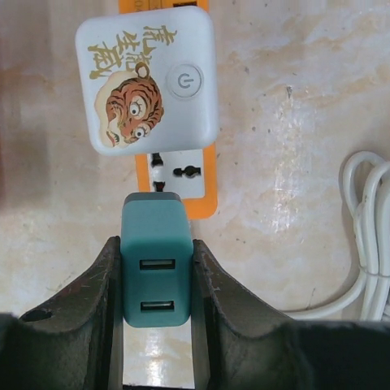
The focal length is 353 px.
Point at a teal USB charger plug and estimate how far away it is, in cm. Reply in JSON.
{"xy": [155, 261], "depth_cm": 12.5}
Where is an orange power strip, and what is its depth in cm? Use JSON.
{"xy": [176, 175], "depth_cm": 21.6}
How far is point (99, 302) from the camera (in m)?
0.08
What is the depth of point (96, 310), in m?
0.08
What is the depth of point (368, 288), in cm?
24.0
